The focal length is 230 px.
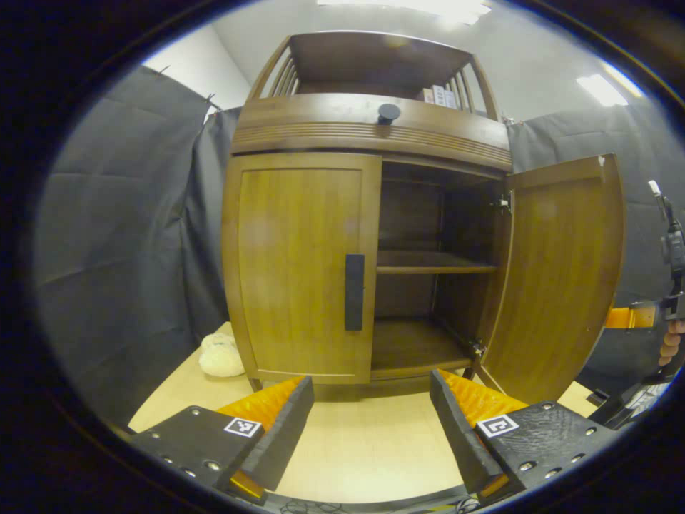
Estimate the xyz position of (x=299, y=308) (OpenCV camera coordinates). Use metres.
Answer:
(-0.082, 0.108, 0.410)

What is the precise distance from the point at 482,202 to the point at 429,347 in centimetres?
46.8

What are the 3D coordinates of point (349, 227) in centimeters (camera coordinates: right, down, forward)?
(1.1, -5.7, 38.6)

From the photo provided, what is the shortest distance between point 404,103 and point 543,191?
1.067 ft

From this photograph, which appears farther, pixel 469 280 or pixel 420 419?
pixel 469 280

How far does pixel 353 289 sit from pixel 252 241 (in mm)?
203

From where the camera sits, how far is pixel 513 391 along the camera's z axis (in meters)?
0.30

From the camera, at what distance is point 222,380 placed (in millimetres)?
490

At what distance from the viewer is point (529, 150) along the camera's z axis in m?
0.77

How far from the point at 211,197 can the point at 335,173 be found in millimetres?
970

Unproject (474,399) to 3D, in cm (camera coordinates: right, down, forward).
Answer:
(7.0, 8.9, 8.5)

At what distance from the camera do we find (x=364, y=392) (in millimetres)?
488

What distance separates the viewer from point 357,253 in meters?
0.39

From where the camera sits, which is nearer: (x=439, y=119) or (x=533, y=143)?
(x=439, y=119)

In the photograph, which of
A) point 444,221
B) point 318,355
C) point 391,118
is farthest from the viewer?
point 444,221

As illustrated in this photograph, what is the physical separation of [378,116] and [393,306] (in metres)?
0.69

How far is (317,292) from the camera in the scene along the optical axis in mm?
404

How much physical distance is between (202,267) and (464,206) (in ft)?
3.97

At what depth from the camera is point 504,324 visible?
1.251 feet

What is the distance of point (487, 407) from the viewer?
0.240 ft

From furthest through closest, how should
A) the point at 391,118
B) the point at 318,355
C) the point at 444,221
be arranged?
1. the point at 444,221
2. the point at 318,355
3. the point at 391,118

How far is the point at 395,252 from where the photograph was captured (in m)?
0.63

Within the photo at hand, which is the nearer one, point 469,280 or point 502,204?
point 502,204
